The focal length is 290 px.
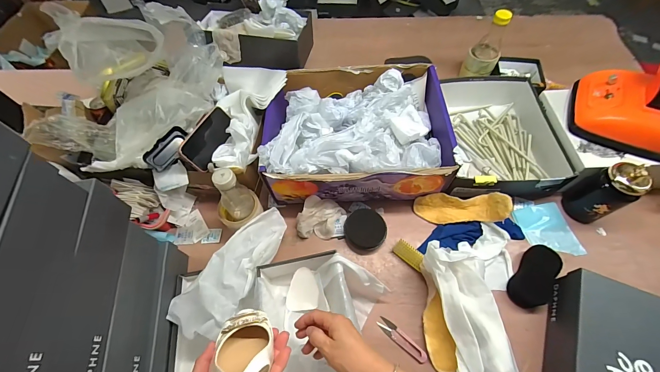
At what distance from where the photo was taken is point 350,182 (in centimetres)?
60.0

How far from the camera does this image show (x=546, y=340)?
535 millimetres

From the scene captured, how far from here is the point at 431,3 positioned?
203.7cm

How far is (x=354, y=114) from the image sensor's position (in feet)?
2.258

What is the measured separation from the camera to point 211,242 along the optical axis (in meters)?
0.670

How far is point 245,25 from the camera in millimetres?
738

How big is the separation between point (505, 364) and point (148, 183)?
0.785 meters

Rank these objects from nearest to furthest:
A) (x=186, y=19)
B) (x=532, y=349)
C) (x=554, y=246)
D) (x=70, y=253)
(x=70, y=253)
(x=532, y=349)
(x=554, y=246)
(x=186, y=19)

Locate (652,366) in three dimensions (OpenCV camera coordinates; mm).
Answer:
(479, 268, 428)

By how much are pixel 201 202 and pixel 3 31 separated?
1961 mm

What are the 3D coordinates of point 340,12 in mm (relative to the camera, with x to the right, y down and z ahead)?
(73, -1235, 2056)

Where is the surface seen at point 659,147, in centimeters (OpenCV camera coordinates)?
(64.5, -7.6, 56.4)

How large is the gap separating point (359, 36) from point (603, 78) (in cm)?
69.1

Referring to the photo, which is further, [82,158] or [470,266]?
[82,158]

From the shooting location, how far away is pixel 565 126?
63.1 centimetres

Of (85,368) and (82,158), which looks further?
(82,158)

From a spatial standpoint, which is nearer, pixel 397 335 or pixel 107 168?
pixel 397 335

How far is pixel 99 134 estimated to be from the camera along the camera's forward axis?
678 millimetres

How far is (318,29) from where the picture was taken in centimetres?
104.3

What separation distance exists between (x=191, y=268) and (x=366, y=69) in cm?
63.3

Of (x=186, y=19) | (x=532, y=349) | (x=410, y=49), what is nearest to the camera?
(x=532, y=349)

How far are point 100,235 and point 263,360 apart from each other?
1.009 feet

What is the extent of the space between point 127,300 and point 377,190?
1.631ft
